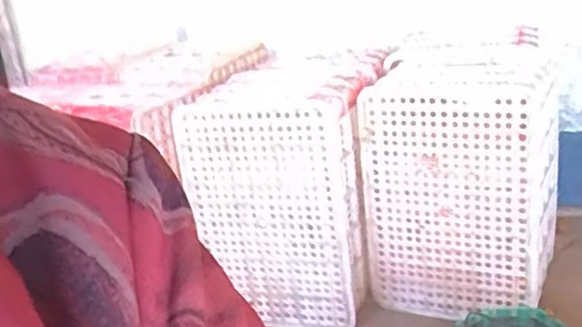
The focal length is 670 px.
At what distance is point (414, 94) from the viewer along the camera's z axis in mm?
1229

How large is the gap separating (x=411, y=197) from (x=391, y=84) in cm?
23.3

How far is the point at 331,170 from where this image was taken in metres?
1.245

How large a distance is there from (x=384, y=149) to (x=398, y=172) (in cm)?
5.3

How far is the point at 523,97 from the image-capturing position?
1144 mm

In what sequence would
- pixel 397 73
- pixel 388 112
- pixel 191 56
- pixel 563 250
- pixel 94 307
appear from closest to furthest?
pixel 94 307, pixel 388 112, pixel 397 73, pixel 563 250, pixel 191 56

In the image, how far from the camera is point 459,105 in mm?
1185

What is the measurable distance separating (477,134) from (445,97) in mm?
88

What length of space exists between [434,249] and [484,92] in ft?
1.110

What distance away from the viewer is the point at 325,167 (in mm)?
1237

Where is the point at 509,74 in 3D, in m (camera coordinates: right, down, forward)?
(0.429, -0.176, 1.304)

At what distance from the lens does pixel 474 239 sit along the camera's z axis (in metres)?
1.296

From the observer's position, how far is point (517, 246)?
125.9cm

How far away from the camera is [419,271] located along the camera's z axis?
1365mm

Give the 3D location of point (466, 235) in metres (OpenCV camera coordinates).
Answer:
(0.344, 0.141, 1.299)

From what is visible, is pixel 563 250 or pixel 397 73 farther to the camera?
pixel 563 250

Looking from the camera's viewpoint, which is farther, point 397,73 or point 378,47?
point 378,47

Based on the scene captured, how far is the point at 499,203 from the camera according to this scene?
123.1 cm

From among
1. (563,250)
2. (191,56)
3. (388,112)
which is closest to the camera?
(388,112)

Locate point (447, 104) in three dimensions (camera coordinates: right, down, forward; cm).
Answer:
(28.2, -10.7, 119.5)

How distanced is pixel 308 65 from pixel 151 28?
70.7 cm

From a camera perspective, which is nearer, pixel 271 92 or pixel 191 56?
pixel 271 92

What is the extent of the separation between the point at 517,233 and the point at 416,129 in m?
0.274
